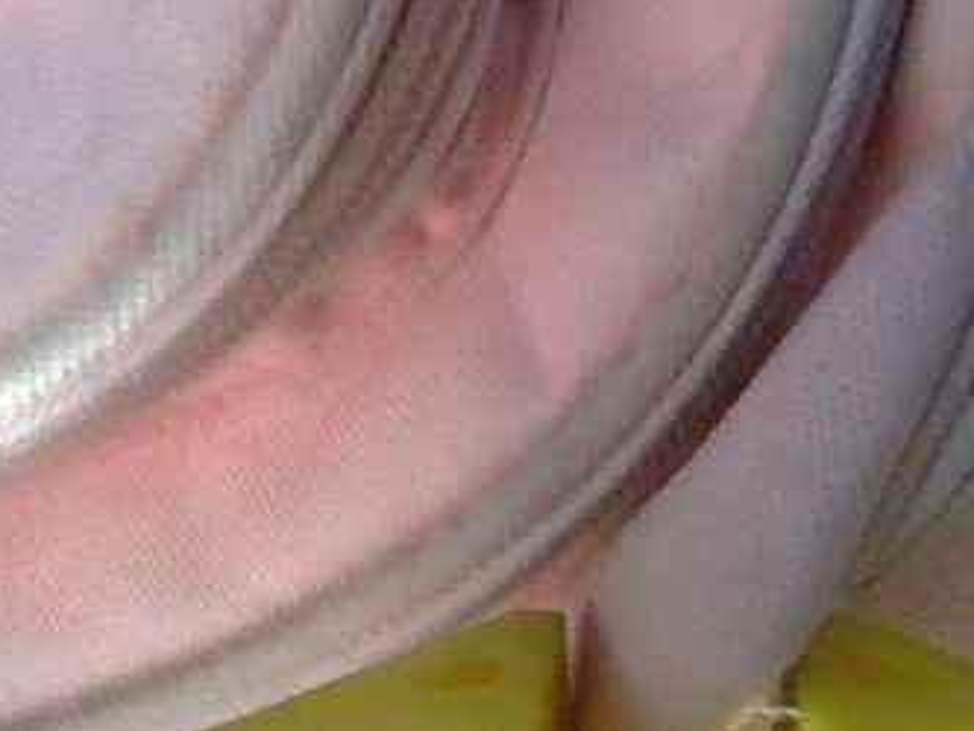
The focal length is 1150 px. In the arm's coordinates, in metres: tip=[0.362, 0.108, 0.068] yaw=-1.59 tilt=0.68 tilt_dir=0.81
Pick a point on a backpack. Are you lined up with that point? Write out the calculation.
Backpack: at (699, 92)
Spot straight below the gripper: (666, 670)
Offset right in the picture ≈ -0.009 m (as if seen from straight overhead; perspective puts the point's pixel right of the landing spot)
Offset up in the picture ≈ 0.050 m
Picture right, in the arm's axes = (cos(yaw), sin(yaw)) = (cos(-1.59), sin(-1.59)) = (-0.019, -1.000)
Picture up, in the arm's axes = (-sin(yaw), cos(yaw)) = (1.000, -0.019)
Move = offset right × picture right + offset up × picture up = -0.009 × (-0.019, -1.000) + 0.050 × (1.000, -0.019) = (0.050, 0.008) m
Goal = tip + move = (0.362, 0.108) + (0.050, 0.008) = (0.412, 0.116) m
Distance to move = √(0.050² + 0.008²) = 0.051 m
Lined up (within 0.02 m)? 0.051 ≥ 0.02, so no
